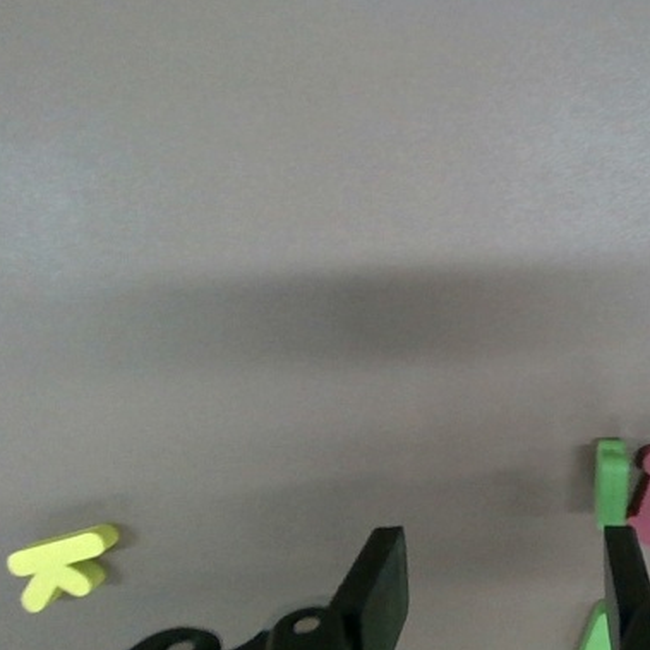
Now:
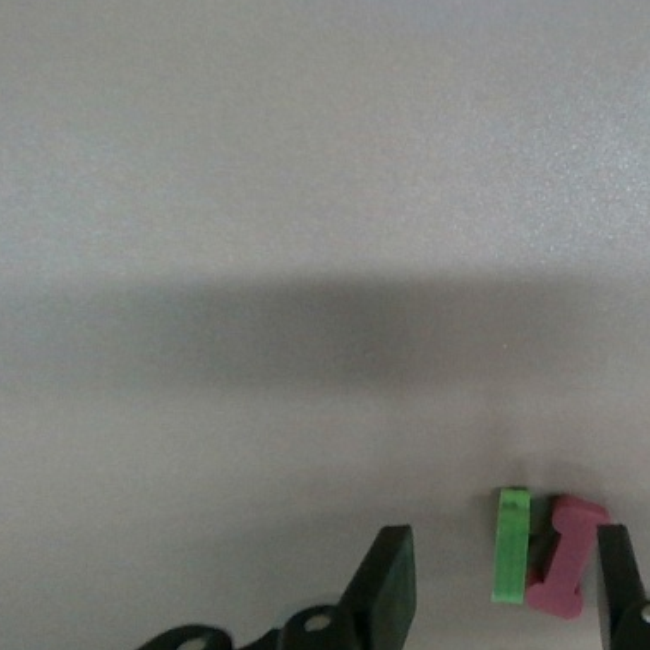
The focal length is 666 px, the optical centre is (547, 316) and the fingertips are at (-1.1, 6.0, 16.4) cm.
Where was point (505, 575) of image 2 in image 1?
[606, 509]
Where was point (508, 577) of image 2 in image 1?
[610, 510]
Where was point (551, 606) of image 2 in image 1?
[644, 536]
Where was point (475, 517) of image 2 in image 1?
[575, 462]
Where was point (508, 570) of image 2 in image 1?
[609, 504]
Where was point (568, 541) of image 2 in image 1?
out of view
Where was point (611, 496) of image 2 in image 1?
out of view
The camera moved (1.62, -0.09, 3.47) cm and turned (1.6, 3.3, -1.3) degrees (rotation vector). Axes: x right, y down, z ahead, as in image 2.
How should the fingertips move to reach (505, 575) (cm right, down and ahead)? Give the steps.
In image 1: (606, 509)
Lens distortion: small
Without the rotation = (606, 509) rotated by (-1.6, -3.3, 1.3) degrees = (563, 530)
Parallax in x = 563 - 505 = 58 px
Pixels from centre = 563 - 547 = 16 px
Depth = (focal length * move right - pixels from centre * move ahead) / parallax = (666 * 1.62 - 16 * 3.47) / 58 = (1078.92 - 55.52) / 58 = 1023.4 / 58 = 17.6 cm
Right of the camera = (x - centre x) * depth / focal length = (505 - 547) * 17.6 / 666 = -1.1 cm
Down from the camera = (y - centre y) * depth / focal length = (575 - 316) * 17.6 / 666 = 6.8 cm
From the fingertips = (right, down, depth) - fingertips = (-1.1, 6.8, 17.6) - (-1.1, 6.0, 16.4) = (0.0, 0.8, 1.2) cm
Would the fingertips close on that exact spot? maybe
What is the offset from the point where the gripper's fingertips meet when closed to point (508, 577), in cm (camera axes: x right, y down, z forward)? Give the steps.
In image 1: (610, 510)
Lens distortion: small
Without the rotation = (610, 510) rotated by (-1.6, -3.3, 1.3) degrees = (567, 531)
Parallax in x = 567 - 508 = 59 px
Pixels from centre = 567 - 547 = 20 px
Depth = (focal length * move right - pixels from centre * move ahead) / parallax = (666 * 1.62 - 20 * 3.47) / 59 = (1078.92 - 69.4) / 59 = 1009.52 / 59 = 17.1 cm
Right of the camera = (x - centre x) * depth / focal length = (508 - 547) * 17.1 / 666 = -1.0 cm
Down from the camera = (y - centre y) * depth / focal length = (577 - 316) * 17.1 / 666 = 6.7 cm
From the fingertips = (right, down, depth) - fingertips = (-1.0, 6.7, 17.1) - (-1.1, 6.0, 16.4) = (0.1, 0.7, 0.7) cm
Would the fingertips close on that exact spot? maybe
